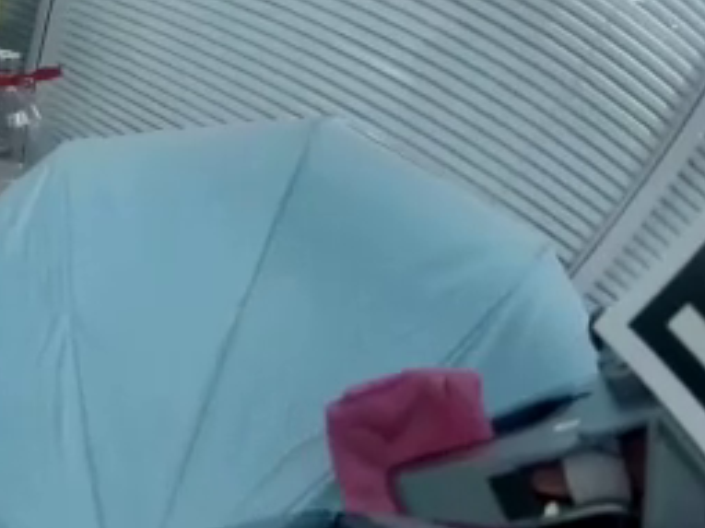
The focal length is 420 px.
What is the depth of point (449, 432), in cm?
18.7
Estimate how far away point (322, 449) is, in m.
0.224
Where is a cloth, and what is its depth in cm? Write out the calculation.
Location: (407, 418)
Opposite edges: (334, 461), (488, 417)
Apparent size = sqrt((488 - 334)**2 + (461 - 417)**2) = 160 px
Actual size ~ 7.7 cm
Distance = focal length * actual size / apparent size = 420 * 7.7 / 160 = 20.2 cm
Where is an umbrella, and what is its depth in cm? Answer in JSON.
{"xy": [111, 369], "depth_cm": 23.2}
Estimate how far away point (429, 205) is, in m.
0.357
